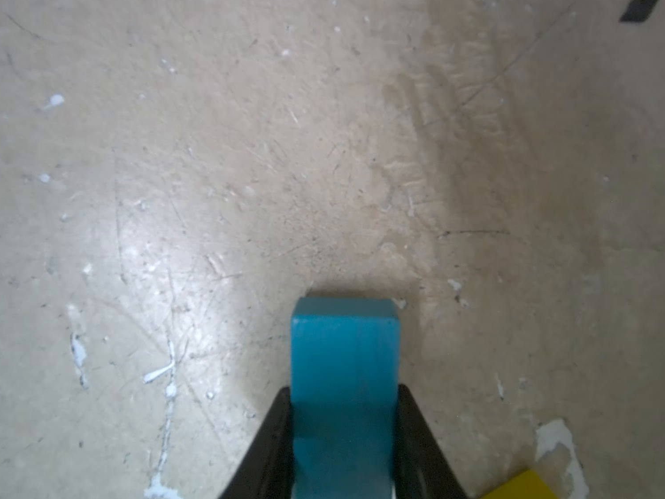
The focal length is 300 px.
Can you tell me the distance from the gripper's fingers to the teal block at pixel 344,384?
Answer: ~0.7 in
